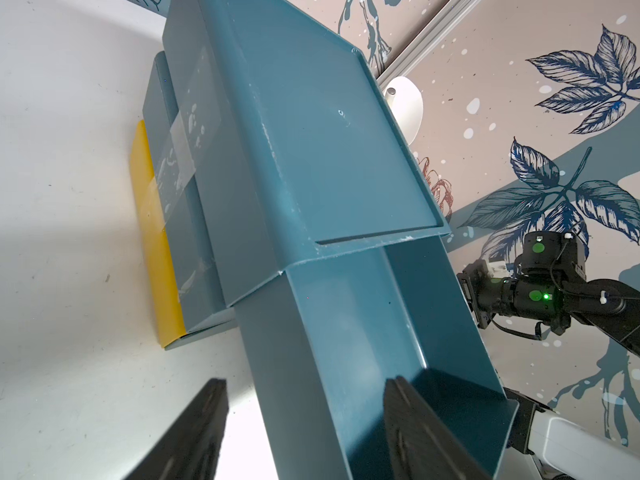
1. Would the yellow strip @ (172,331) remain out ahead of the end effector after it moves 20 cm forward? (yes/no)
no
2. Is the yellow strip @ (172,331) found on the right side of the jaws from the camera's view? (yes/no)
no
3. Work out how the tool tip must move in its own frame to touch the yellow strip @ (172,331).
left: 11.5 cm, down: 8.4 cm and forward: 10.8 cm
